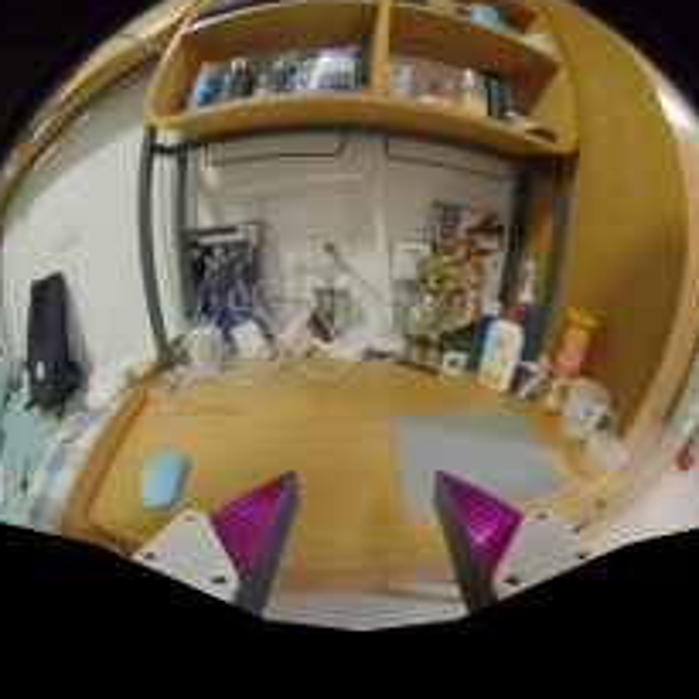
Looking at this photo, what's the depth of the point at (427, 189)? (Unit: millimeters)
About 661 mm from the camera.

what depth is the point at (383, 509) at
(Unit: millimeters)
Maybe 343 mm.

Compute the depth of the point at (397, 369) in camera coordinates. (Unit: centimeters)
64.9 cm, roughly.

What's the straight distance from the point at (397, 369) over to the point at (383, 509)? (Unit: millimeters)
roughly 351 mm

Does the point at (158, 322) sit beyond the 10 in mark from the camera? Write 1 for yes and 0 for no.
1

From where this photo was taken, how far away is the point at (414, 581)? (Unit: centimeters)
Somewhere near 29.6 cm.

